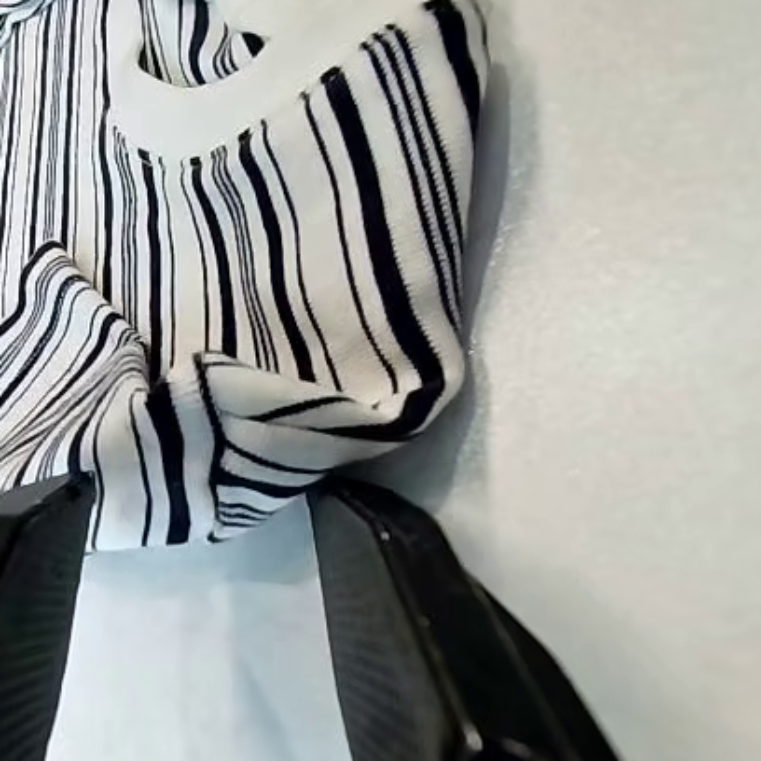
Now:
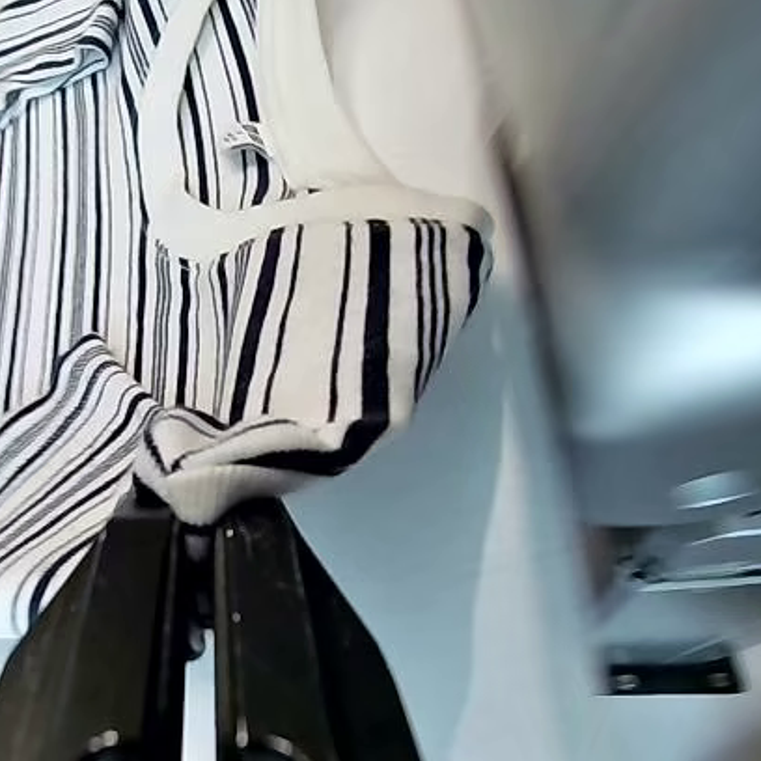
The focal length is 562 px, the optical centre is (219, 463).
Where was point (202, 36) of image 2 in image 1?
out of view
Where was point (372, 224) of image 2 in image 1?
moved
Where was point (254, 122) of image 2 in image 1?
out of view
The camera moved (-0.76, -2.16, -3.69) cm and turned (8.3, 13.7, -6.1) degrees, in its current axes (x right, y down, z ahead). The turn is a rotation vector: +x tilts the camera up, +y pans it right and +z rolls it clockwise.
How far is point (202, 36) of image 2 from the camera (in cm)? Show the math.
Match in image 1: out of view, so can't triangulate
Depth by eye ≈ 23.4 cm
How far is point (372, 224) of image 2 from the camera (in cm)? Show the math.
Match in image 1: it moved, so can't triangulate
Depth by eye ≈ 11.8 cm
